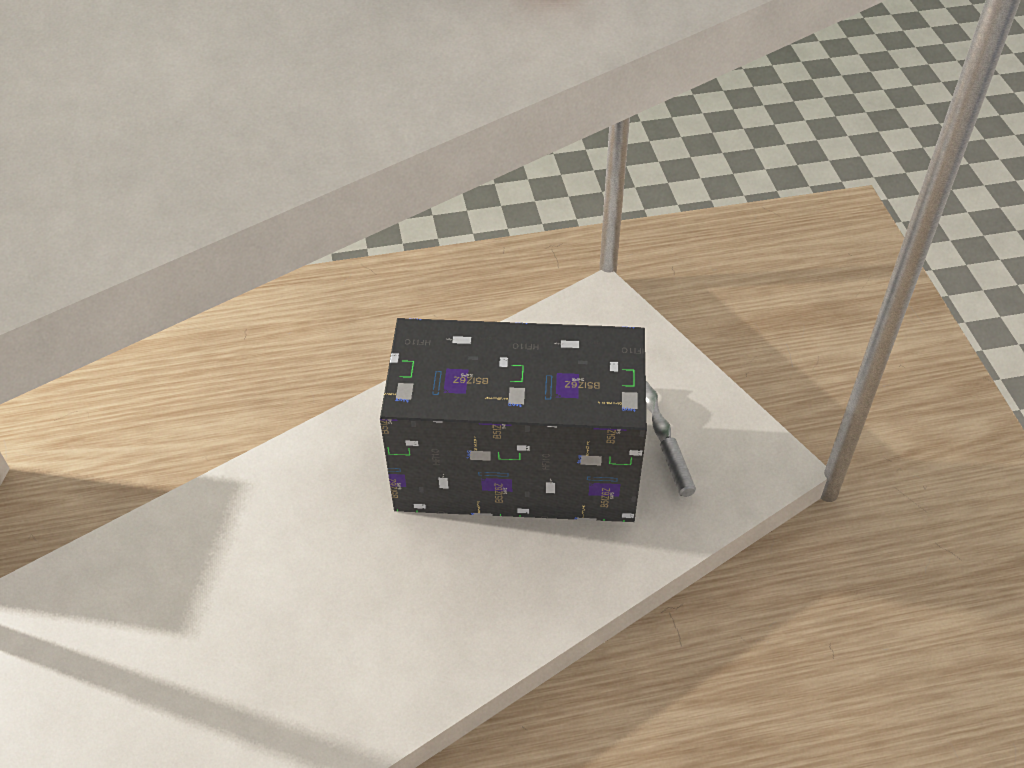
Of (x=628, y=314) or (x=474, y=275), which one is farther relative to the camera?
(x=474, y=275)

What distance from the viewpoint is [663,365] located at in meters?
0.636

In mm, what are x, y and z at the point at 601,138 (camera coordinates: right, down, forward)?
(164, -450, 2092)

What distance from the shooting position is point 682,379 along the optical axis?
0.629 m

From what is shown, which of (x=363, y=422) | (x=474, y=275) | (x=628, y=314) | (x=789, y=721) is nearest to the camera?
(x=789, y=721)

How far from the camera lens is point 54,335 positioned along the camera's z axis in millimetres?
239

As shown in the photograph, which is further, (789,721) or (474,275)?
(474,275)

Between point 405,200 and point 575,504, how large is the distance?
308 millimetres

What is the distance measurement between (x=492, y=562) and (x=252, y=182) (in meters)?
0.326

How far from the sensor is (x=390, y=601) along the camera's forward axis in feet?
1.776

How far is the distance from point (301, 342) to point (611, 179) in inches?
8.04

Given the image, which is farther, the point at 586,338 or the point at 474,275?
the point at 474,275

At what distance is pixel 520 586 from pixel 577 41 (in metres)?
0.311

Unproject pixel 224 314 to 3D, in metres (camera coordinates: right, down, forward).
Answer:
(-0.173, -0.042, 0.688)

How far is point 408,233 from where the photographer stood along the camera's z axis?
1.930 m

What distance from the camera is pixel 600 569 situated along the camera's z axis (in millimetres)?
552

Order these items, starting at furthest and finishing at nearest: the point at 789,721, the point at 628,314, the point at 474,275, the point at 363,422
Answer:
1. the point at 474,275
2. the point at 628,314
3. the point at 363,422
4. the point at 789,721

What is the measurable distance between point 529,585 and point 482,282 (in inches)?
8.89

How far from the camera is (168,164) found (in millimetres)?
266

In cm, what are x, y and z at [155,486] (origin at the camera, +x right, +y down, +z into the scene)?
(-19.0, 5.4, 60.7)

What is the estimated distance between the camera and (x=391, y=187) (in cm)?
26.9

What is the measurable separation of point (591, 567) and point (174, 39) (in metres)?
0.335

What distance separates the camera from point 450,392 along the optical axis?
20.68 inches
